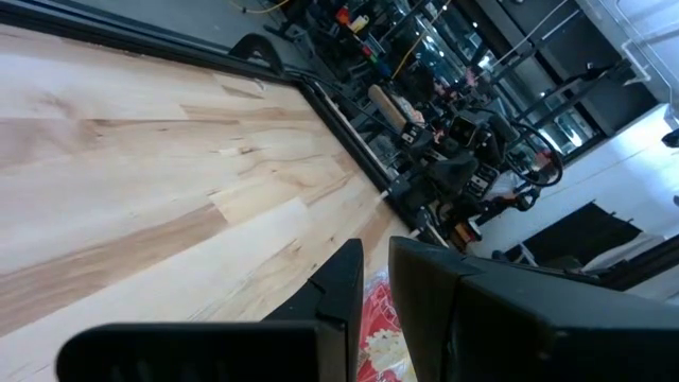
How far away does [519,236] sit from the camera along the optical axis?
437.8cm

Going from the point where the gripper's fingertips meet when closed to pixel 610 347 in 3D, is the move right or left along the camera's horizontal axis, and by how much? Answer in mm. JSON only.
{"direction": "right", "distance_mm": 18}

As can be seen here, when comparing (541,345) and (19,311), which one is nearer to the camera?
(541,345)

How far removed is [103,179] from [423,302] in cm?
28.1

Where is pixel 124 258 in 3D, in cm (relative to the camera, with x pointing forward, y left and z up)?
(23.8, 15.2, -4.4)

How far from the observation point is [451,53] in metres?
4.365

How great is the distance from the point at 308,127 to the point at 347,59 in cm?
437.4

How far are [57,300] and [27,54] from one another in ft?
0.688

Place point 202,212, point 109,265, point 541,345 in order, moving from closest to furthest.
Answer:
point 541,345
point 109,265
point 202,212

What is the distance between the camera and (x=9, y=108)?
9.39 inches

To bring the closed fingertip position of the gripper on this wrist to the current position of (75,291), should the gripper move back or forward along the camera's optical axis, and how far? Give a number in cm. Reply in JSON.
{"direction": "forward", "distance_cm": 9.6}

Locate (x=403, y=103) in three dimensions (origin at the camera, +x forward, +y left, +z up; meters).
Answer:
(2.341, -0.415, 0.623)

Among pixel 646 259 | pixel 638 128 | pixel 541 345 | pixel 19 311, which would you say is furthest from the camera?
pixel 638 128

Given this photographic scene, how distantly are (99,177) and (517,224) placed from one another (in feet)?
15.797

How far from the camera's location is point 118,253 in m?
0.237

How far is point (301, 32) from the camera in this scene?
495.6cm

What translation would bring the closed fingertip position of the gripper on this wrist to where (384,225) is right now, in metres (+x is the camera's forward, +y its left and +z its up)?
(0.568, -0.072, -0.041)

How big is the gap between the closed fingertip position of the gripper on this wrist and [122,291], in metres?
0.198

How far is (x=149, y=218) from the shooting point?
0.273 meters

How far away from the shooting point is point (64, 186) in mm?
236

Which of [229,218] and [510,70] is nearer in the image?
[229,218]

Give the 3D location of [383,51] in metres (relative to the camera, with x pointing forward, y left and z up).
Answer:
(4.532, -0.539, 1.896)

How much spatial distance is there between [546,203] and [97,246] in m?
4.941

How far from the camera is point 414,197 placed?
2.493 ft

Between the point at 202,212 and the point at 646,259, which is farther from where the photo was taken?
the point at 646,259

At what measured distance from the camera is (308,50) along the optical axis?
493.0 cm

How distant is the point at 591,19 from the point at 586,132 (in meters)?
1.276
